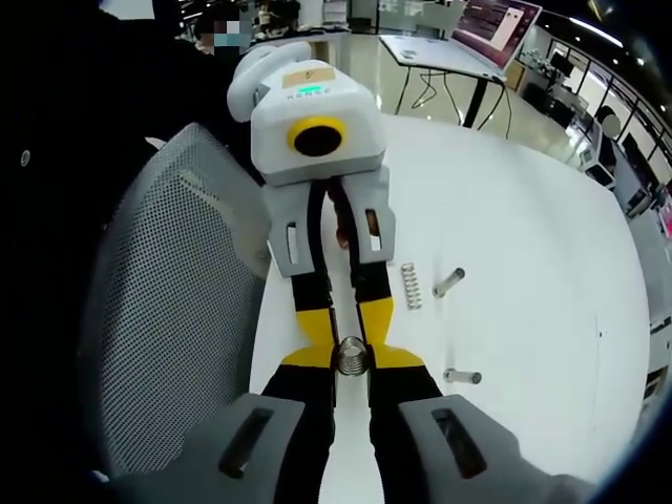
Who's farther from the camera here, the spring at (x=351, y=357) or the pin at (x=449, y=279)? the pin
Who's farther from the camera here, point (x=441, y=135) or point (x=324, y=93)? point (x=441, y=135)
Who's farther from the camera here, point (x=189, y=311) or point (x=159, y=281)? point (x=189, y=311)
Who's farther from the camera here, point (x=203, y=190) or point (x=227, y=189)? point (x=227, y=189)
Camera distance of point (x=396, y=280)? 9.8 inches
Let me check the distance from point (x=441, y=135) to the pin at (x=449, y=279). 13.4 inches
